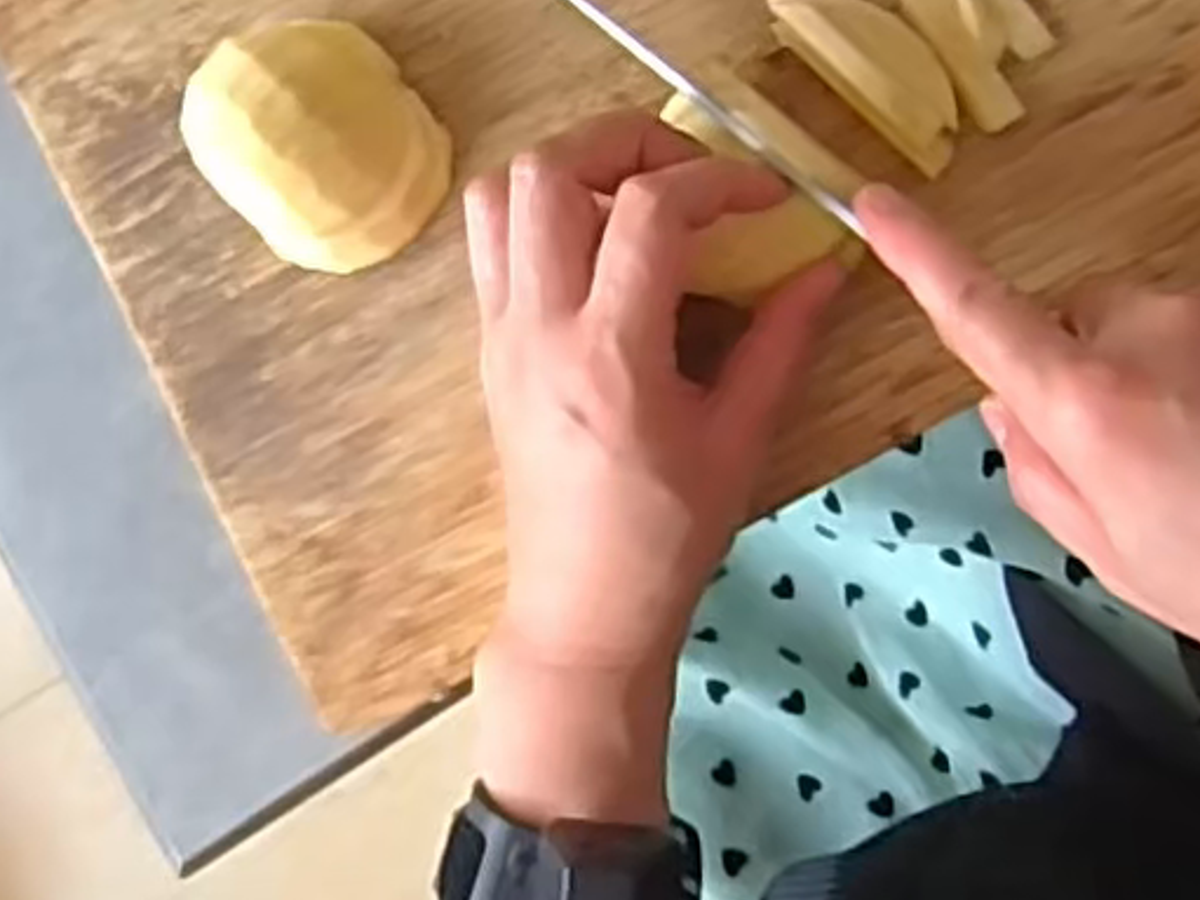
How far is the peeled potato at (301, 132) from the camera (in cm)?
41.3
